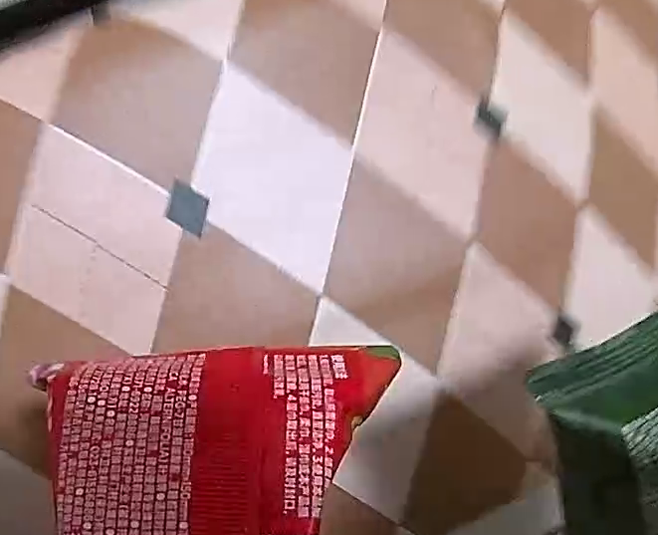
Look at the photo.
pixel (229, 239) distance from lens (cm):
17.8
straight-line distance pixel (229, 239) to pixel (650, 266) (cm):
16.9
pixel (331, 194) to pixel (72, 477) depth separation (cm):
9.8
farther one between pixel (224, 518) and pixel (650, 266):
pixel (650, 266)
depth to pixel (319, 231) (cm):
18.7
